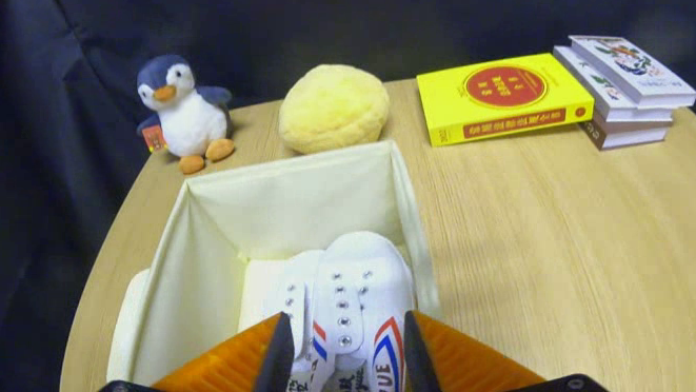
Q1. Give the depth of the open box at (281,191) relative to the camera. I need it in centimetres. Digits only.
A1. 30.5

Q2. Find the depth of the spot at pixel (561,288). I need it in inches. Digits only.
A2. 12.0

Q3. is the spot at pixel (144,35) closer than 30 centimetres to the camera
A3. No

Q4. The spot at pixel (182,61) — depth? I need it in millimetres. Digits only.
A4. 476

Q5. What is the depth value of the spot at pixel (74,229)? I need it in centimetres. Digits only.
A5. 72.5

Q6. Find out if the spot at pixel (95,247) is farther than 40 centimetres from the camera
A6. Yes

